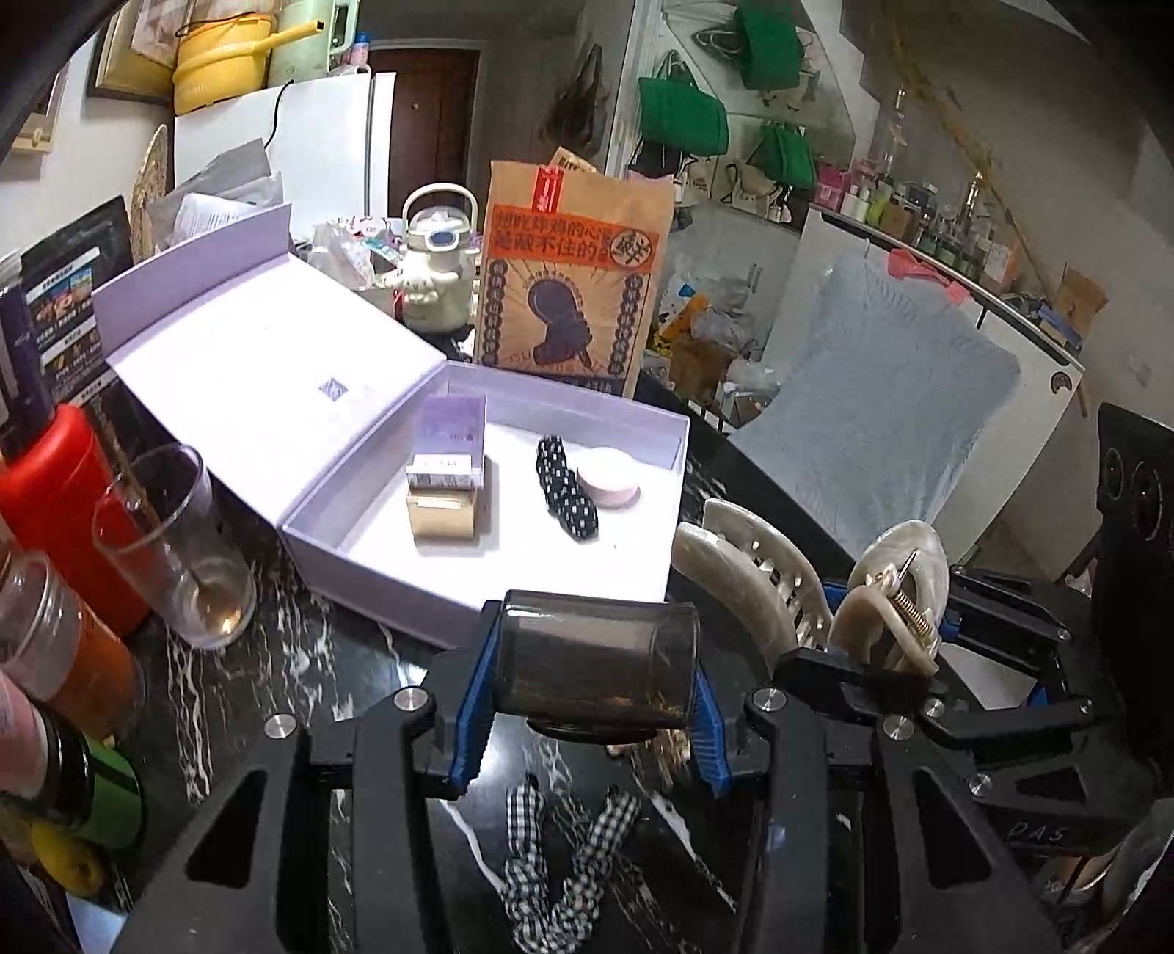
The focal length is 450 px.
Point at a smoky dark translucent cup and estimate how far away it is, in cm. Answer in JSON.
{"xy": [595, 650], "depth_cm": 9.1}
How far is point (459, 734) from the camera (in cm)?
7.1
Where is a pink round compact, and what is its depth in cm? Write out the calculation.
Location: (607, 479)
Opposite edges: (578, 481), (638, 476)
Span in pixels = √((638 - 578)² + (481 - 476)²) = 60 px
True span ≈ 4.7 cm
Distance from the camera = focal length · true span / span in pixels = 450 · 4.7 / 60 = 35.2 cm
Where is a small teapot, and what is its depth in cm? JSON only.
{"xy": [437, 257], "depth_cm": 46.0}
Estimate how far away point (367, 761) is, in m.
0.06
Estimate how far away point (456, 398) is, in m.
0.33
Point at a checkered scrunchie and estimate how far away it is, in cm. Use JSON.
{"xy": [524, 878], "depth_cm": 14.3}
